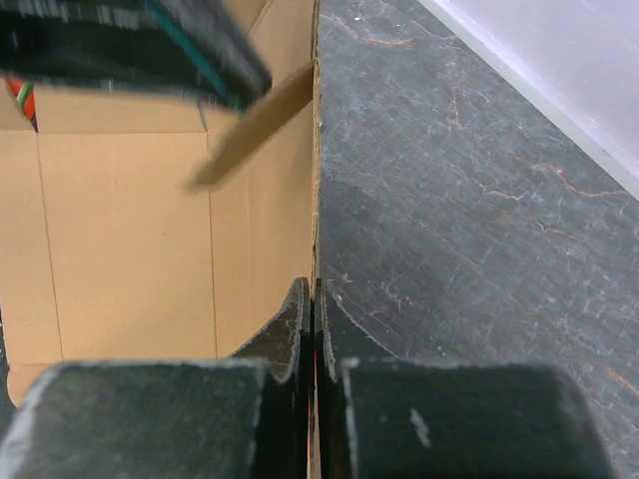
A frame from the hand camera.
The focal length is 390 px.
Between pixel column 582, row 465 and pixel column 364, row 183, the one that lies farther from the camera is pixel column 364, row 183.
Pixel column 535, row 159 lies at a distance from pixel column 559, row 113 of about 7.7 centimetres.
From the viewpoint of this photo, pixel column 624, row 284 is 41.0 centimetres away.
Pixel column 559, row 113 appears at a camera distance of 49.1 centimetres.
